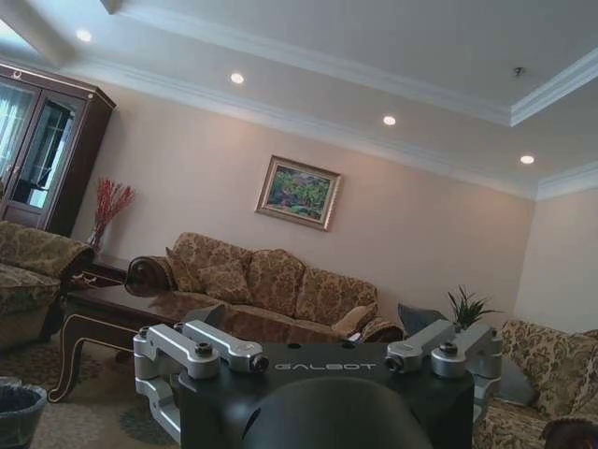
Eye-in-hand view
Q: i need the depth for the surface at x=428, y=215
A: Approximately 402 centimeters
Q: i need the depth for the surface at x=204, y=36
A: Approximately 303 centimeters
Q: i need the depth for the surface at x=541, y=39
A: Approximately 226 centimeters
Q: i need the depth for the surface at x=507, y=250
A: Approximately 402 centimeters
